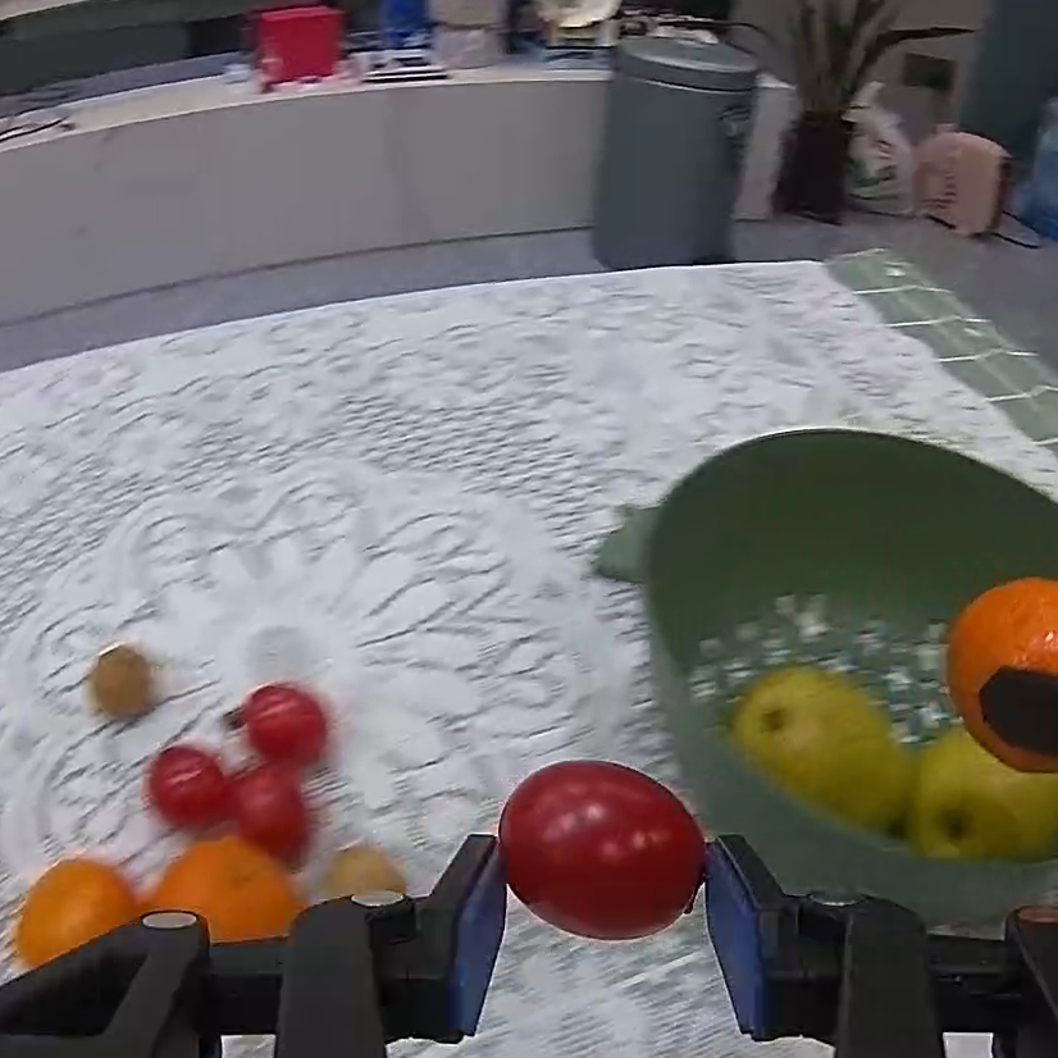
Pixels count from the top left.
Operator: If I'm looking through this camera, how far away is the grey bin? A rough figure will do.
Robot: 1.4 m.
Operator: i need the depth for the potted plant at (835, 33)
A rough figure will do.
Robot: 1.7 m.
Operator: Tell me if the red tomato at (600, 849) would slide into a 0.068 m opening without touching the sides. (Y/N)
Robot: Y.
